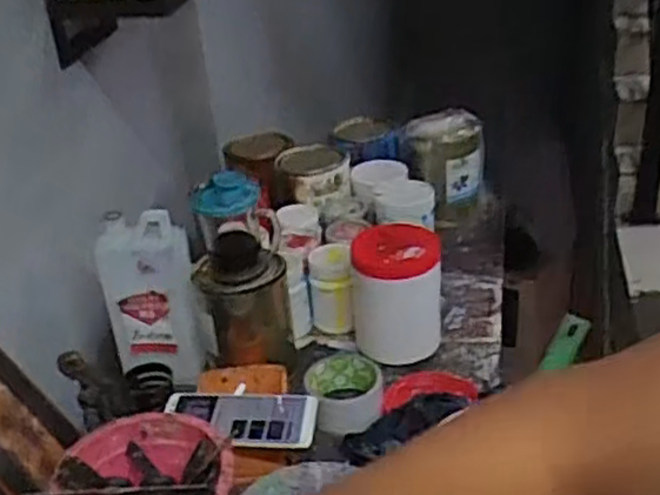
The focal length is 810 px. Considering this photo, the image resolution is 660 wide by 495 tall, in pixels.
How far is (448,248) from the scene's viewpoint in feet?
3.925

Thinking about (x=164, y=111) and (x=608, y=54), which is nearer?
(x=164, y=111)

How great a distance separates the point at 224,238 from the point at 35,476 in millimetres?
327

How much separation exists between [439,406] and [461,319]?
246 mm

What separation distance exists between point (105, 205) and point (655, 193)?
1.794 meters

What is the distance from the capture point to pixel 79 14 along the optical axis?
3.136 feet

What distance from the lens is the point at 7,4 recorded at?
0.983 m

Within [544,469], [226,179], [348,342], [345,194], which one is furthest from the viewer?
[345,194]

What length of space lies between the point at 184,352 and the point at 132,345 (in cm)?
6.4

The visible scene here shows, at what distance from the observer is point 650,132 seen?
2525 millimetres

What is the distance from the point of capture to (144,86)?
1051mm

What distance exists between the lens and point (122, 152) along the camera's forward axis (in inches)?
46.71

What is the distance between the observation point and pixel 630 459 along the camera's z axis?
28.7cm

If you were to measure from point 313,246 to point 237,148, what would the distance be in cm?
29.3

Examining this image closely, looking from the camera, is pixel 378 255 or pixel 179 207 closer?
pixel 378 255

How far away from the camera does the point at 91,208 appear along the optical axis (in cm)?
130.2

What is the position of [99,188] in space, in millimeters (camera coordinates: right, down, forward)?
(-367, -94, 1263)

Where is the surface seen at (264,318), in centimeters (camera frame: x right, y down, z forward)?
(-7.7, 8.3, 94.1)

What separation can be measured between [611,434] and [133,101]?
0.909 metres

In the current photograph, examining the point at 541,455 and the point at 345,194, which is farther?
the point at 345,194

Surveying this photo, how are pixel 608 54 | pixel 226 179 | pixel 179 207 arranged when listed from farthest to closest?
pixel 608 54
pixel 179 207
pixel 226 179

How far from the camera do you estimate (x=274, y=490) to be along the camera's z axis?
729 millimetres

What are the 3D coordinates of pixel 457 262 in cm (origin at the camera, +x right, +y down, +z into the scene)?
(17.4, 2.2, 114.5)
